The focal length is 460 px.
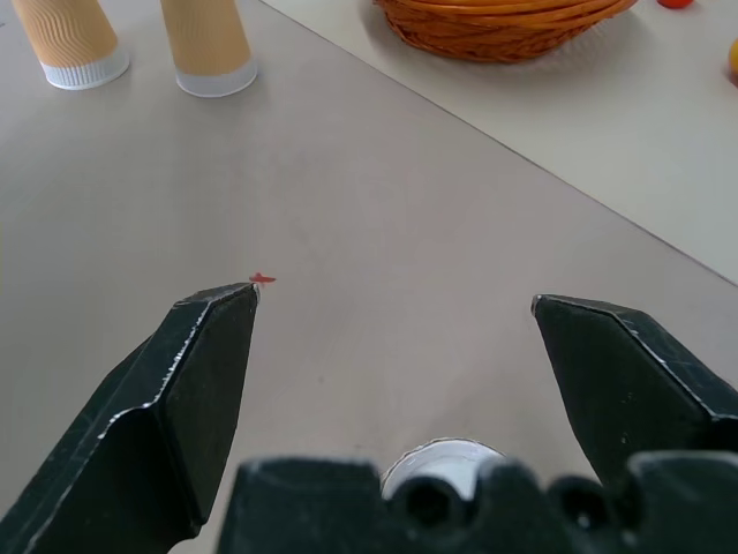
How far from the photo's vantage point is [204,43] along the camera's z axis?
1.159ft

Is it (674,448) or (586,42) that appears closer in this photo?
(674,448)

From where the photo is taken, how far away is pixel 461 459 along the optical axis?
0.476 feet

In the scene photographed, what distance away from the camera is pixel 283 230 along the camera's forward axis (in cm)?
30.0

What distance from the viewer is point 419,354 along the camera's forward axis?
25.3cm

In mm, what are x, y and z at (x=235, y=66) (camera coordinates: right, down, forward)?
(-111, -172, 378)

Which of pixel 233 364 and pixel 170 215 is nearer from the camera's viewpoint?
pixel 233 364

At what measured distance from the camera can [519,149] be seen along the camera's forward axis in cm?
35.5

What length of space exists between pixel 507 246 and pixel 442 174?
76mm

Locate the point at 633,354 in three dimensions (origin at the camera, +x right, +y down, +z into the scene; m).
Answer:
(0.040, 0.012, 0.069)

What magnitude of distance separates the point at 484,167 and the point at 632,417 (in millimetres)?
294

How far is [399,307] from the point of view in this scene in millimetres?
270

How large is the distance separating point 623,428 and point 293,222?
0.26m

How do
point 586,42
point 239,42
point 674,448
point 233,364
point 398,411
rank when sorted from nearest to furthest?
point 674,448
point 233,364
point 398,411
point 239,42
point 586,42

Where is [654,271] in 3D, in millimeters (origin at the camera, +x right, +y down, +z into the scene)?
(182, -1, 291)

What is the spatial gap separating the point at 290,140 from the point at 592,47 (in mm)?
312

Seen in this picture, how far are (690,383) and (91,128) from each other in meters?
0.41

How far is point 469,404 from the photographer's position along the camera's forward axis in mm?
237

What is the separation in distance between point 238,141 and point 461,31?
20.4 cm

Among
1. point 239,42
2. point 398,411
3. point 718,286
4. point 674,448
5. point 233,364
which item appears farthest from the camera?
point 239,42

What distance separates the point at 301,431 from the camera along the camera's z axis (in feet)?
0.74

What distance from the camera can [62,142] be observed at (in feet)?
1.13
